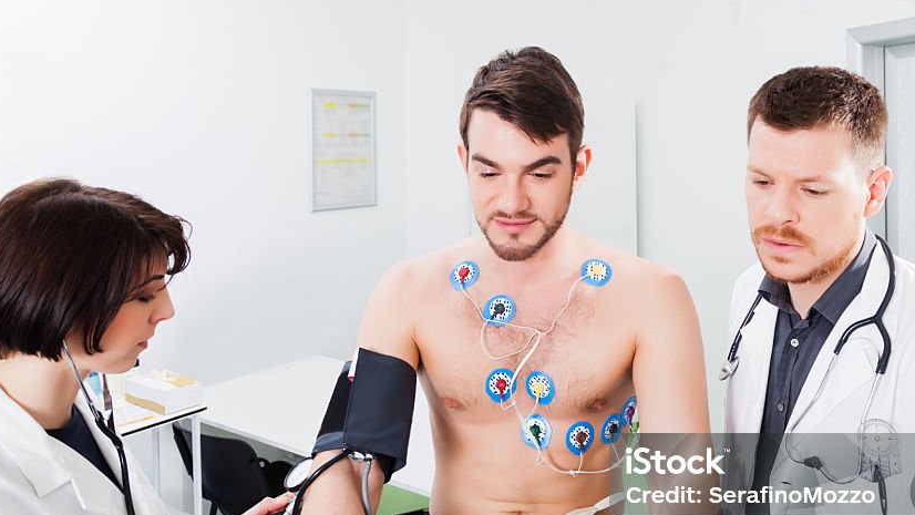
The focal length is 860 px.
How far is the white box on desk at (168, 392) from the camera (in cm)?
299.6
